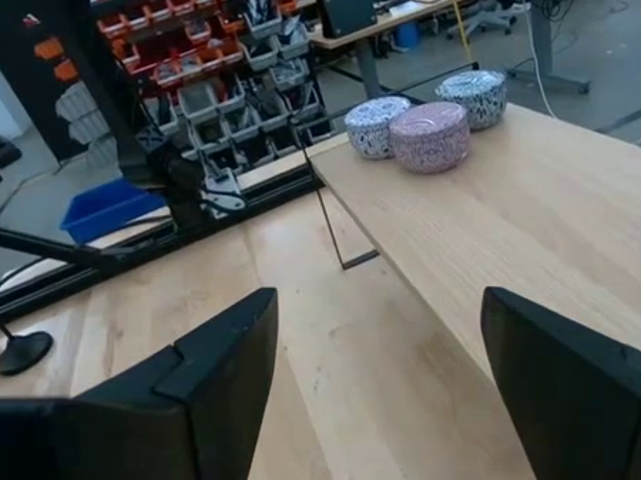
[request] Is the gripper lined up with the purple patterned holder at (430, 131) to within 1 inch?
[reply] no
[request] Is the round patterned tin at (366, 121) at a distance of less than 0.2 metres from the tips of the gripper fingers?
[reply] no
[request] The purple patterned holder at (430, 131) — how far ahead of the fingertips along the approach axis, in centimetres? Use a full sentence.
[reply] The fingertips would draw even with the purple patterned holder at (430, 131) after a forward move of 25.6 centimetres.
